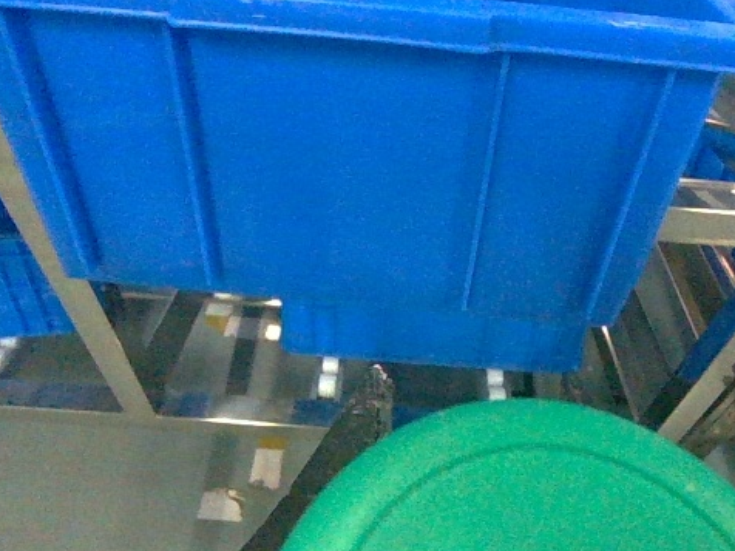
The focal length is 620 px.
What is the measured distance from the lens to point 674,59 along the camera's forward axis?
228 mm

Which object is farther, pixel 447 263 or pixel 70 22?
pixel 447 263

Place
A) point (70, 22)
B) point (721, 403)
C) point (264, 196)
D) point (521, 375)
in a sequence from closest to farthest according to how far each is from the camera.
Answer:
point (70, 22) → point (264, 196) → point (721, 403) → point (521, 375)

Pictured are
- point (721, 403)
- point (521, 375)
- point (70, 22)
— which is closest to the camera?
point (70, 22)

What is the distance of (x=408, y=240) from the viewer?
0.310 meters

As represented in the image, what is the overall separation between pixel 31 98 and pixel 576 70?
0.232m

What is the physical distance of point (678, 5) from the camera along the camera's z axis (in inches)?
11.59

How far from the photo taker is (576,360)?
2.765 ft

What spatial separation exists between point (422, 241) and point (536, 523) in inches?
7.88

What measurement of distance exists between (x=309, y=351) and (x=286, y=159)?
1.947ft

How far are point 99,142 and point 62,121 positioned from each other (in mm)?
18

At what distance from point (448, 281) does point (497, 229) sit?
4.3cm

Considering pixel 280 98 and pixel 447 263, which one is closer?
pixel 280 98

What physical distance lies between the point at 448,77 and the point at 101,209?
0.616 feet

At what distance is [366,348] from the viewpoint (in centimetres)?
84.1

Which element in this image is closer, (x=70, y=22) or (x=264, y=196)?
(x=70, y=22)

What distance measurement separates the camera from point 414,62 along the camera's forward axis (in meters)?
0.245

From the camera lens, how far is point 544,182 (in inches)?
11.00

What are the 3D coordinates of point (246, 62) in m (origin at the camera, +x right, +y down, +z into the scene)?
(-0.050, -0.088, 0.255)

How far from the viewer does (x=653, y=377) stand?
2.767ft

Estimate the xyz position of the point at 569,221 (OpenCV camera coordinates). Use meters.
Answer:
(0.097, -0.026, 0.293)

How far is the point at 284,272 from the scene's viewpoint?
1.101 ft

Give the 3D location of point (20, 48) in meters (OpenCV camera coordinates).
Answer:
(-0.144, -0.095, 0.263)
